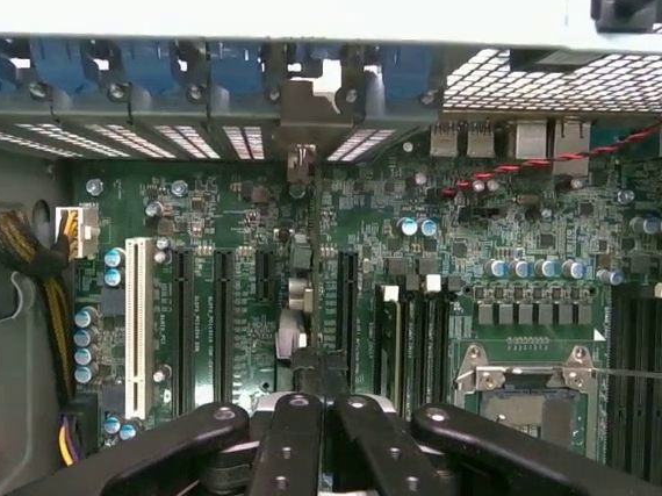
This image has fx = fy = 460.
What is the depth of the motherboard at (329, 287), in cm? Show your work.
True size ≈ 27.5 cm
Edges: (76, 280), (612, 295)
Apparent size = √((612 - 76)² + (295 - 280)²) = 536 px
Depth = focal length × true size / apparent size = 460 × 27.5 / 536 = 23.6 cm
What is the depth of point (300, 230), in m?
0.229
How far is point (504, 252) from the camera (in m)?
0.233
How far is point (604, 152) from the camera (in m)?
0.234
